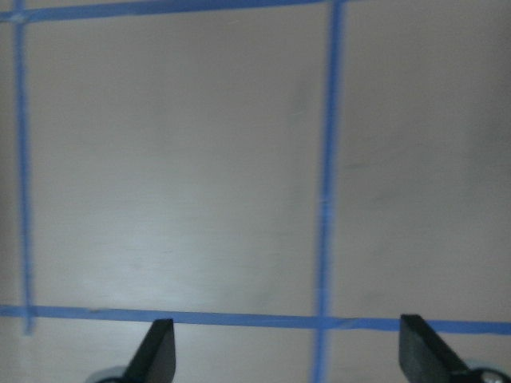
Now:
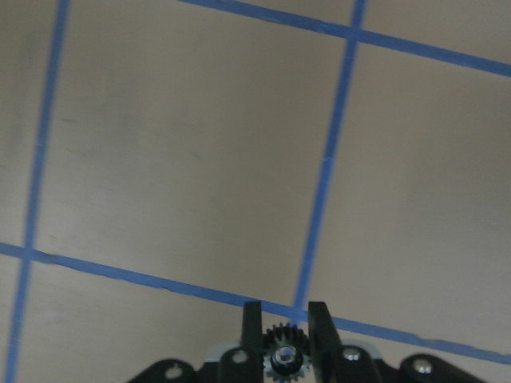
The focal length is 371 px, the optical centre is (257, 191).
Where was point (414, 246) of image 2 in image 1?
out of view
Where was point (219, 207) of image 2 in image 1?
out of view
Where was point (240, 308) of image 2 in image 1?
out of view
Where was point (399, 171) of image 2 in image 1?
out of view
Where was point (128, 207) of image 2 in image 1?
[474, 242]
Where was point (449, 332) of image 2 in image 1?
out of view
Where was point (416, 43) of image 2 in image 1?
out of view
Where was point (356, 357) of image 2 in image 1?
on the gripper
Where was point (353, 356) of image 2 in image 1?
on the gripper
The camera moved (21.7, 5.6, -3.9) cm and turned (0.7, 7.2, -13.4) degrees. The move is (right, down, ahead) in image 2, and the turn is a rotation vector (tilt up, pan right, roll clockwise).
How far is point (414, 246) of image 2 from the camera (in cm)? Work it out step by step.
Same point in image 1: out of view, so can't triangulate
Estimated depth ≈ 31.7 cm
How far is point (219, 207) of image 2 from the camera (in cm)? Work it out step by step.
Same point in image 1: out of view, so can't triangulate
Estimated depth ≈ 31.6 cm
